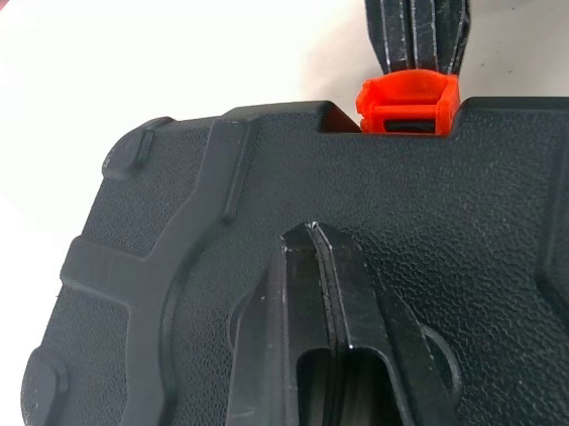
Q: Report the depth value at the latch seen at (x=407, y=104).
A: It's about 11.8 centimetres away.
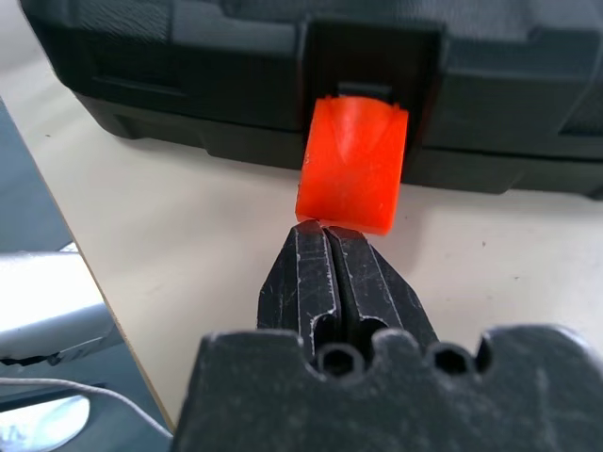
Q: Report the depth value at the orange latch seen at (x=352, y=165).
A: It's about 10.6 centimetres away.
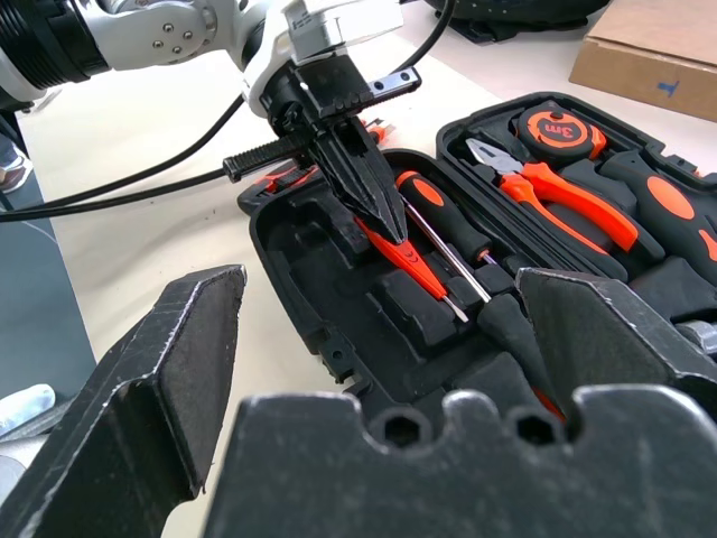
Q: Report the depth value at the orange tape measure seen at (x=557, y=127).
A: It's about 33.7 centimetres away.
